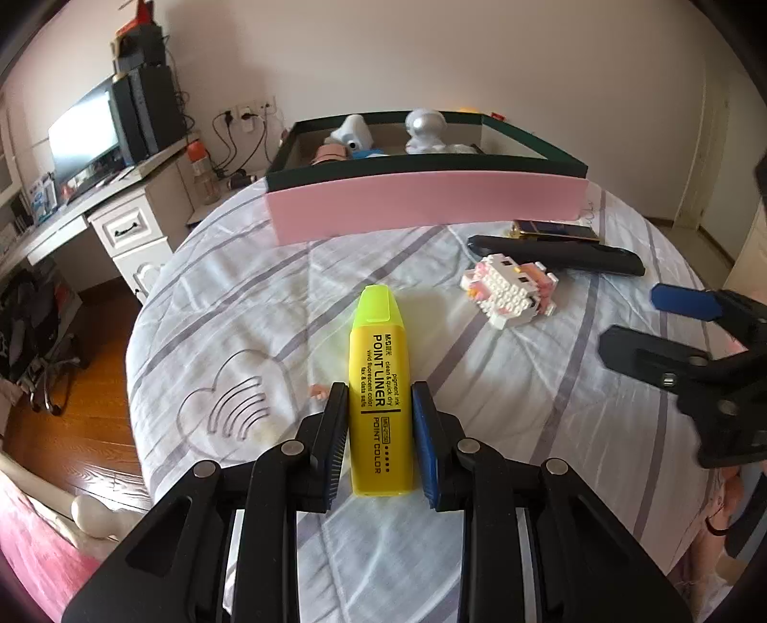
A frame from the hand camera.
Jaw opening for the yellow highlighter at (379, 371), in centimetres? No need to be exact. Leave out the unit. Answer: 2
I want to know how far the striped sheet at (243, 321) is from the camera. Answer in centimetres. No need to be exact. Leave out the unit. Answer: 16
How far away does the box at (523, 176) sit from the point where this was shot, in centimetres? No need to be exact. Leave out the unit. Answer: 19
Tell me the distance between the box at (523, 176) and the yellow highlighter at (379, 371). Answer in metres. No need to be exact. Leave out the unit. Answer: 0.19
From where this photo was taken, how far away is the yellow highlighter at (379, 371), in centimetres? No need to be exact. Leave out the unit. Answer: 11
